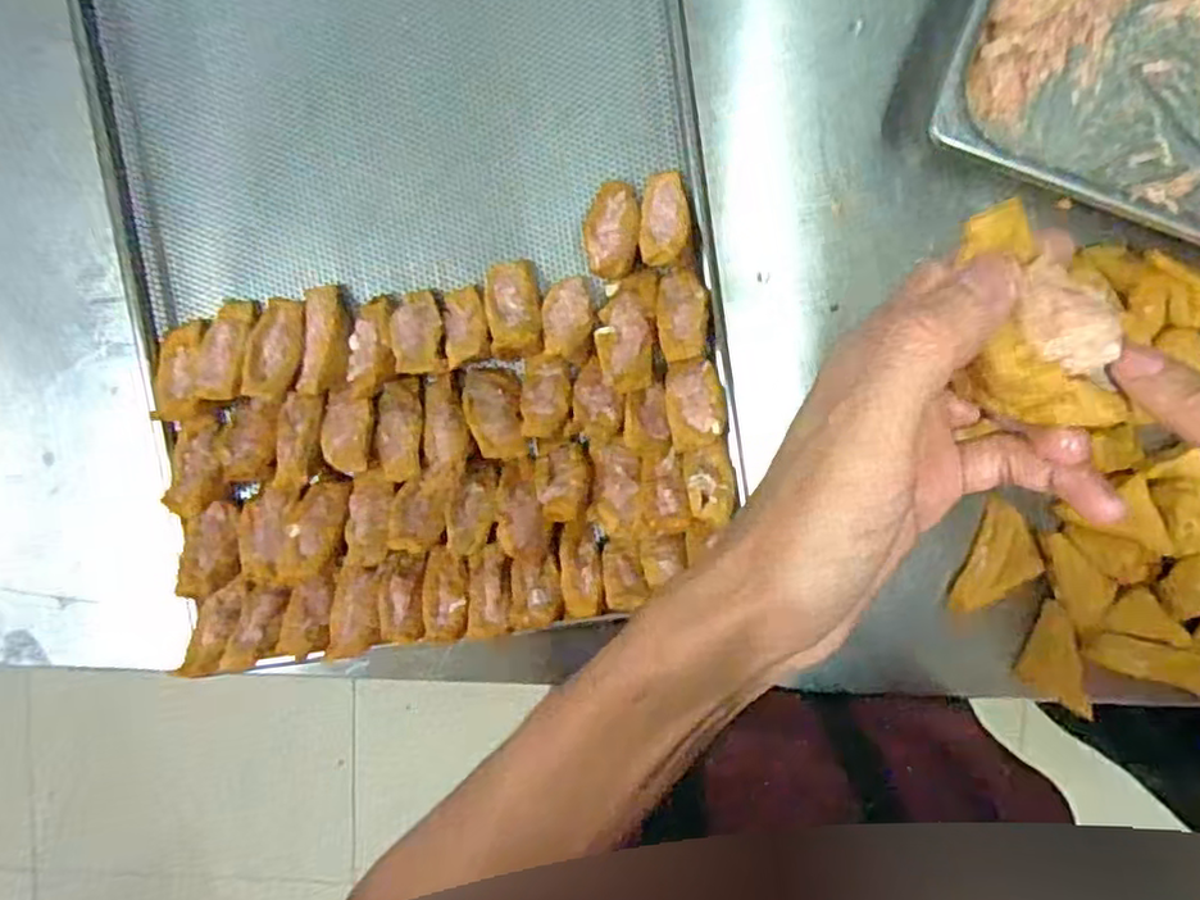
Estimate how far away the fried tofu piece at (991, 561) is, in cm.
58.1
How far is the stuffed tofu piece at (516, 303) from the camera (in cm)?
55.5
